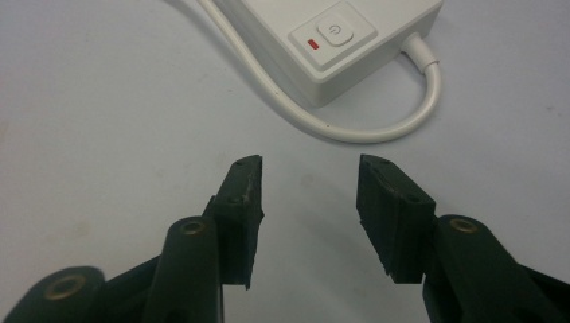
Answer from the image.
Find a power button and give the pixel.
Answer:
(335, 30)
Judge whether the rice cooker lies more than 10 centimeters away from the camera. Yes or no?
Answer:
Not visible
